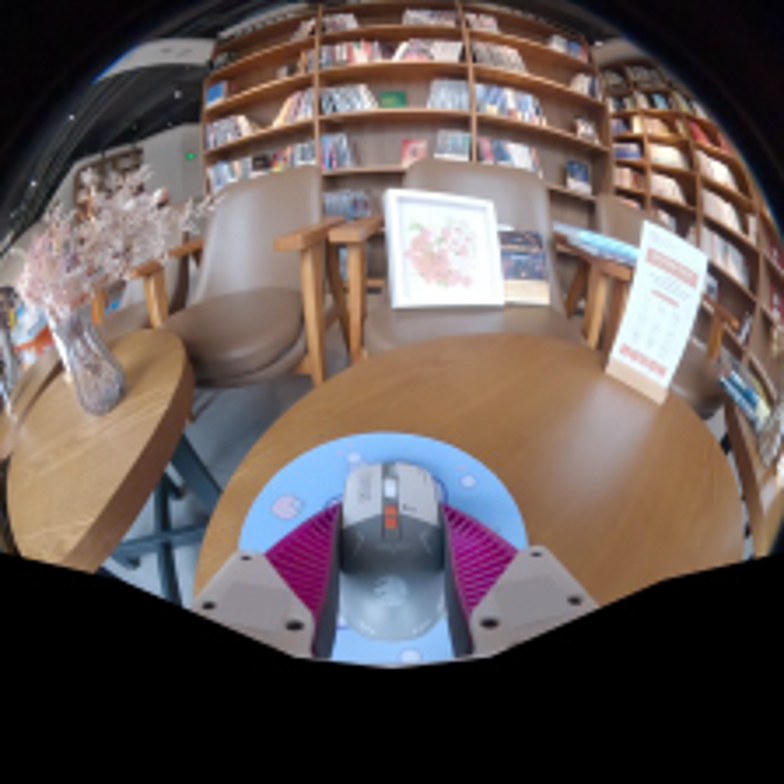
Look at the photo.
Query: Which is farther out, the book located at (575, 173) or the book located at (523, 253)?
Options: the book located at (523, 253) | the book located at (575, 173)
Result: the book located at (575, 173)
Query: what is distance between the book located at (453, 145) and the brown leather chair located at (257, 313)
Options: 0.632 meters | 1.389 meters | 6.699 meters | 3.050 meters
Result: 1.389 meters
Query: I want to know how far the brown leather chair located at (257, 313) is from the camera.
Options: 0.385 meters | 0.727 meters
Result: 0.727 meters
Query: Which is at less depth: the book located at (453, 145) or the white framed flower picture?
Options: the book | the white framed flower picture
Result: the white framed flower picture
